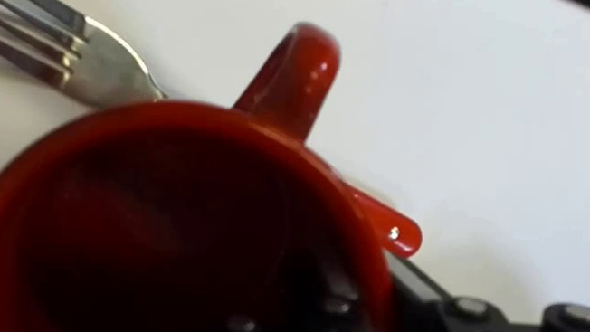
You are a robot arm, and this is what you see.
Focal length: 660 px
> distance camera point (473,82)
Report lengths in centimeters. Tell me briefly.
Around 30.5 cm.
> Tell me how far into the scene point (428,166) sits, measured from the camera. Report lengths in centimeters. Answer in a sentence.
It's 29.5 cm away.
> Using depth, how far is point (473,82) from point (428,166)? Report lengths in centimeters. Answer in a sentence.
I'd say 4.4 cm.
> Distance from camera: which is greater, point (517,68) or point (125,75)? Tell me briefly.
Looks like point (517,68).
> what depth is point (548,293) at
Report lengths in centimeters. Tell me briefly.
33.0 cm.
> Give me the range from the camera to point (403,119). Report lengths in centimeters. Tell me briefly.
About 28.9 cm from the camera.
